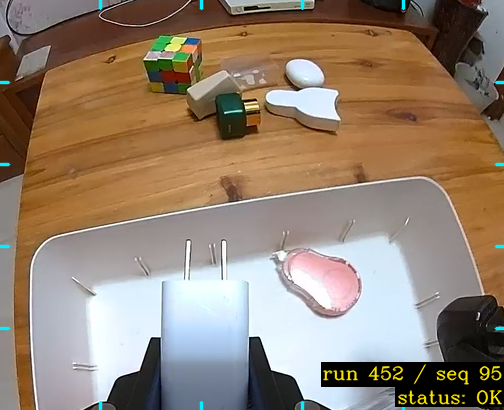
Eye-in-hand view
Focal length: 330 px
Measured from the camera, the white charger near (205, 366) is 8 cm away.
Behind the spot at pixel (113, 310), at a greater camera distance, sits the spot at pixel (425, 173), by 10 cm.
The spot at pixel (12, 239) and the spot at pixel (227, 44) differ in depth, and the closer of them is the spot at pixel (227, 44).
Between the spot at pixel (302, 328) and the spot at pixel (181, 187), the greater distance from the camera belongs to the spot at pixel (181, 187).
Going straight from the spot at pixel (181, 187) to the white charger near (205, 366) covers 25 cm.
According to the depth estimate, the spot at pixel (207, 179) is 32 cm from the camera.
